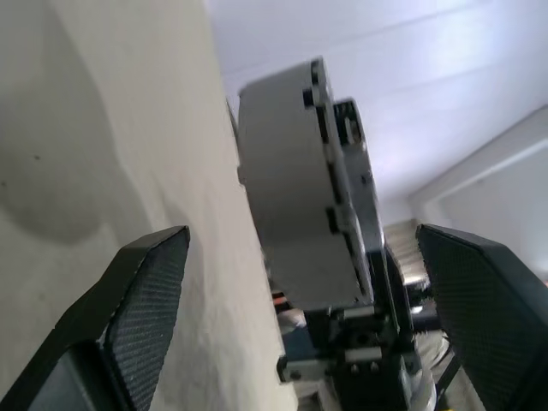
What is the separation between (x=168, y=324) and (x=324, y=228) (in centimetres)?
4.9

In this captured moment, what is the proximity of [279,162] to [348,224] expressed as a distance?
26mm

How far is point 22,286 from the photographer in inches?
3.79

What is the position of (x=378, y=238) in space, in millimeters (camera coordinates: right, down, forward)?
(41, 12, 130)

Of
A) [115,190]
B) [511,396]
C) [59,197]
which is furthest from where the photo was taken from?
[115,190]

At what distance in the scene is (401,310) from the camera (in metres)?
0.167

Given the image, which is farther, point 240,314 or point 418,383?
point 240,314

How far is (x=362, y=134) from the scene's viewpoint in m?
0.111

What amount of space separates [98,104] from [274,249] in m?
0.121

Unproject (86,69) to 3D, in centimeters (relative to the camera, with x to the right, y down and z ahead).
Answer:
(-8.9, -6.5, 15.9)

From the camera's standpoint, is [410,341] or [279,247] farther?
[410,341]

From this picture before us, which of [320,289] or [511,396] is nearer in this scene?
[511,396]

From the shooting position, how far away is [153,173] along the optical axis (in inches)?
8.05

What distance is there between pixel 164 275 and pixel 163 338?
0.015 metres

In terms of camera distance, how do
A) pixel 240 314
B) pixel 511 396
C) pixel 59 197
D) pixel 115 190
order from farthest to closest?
pixel 240 314 → pixel 115 190 → pixel 59 197 → pixel 511 396

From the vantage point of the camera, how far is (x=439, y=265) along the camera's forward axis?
9.2 cm

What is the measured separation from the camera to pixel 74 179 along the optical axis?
0.426ft

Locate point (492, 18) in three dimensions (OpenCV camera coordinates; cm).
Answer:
(56.6, -48.5, 85.1)

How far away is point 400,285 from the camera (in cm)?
16.4

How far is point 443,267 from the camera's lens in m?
0.090

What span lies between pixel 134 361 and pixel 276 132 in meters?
0.068

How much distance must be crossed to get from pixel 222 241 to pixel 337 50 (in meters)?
0.727

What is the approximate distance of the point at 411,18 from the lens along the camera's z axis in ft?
2.672
